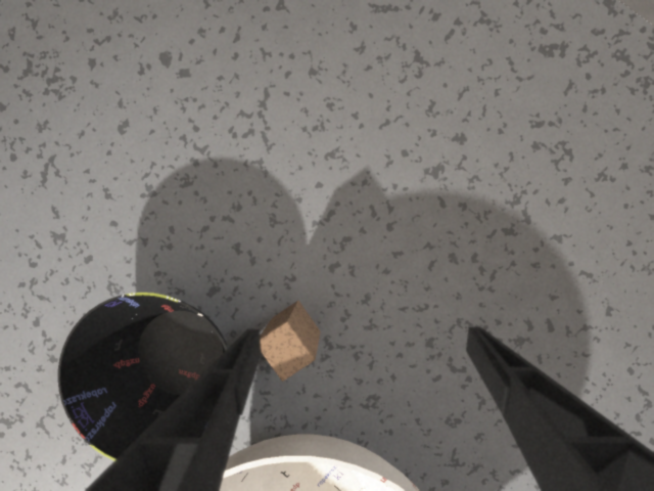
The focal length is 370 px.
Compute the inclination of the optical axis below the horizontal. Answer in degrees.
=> 86 deg
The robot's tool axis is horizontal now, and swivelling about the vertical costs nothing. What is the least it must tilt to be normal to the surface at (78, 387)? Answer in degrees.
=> 21 deg
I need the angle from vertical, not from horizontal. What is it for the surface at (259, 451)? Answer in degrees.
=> 9 deg
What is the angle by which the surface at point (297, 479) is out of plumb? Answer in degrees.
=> 90 deg
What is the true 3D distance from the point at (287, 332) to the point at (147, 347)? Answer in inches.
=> 6 inches
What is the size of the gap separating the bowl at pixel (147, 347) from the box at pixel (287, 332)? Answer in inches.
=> 1 inch
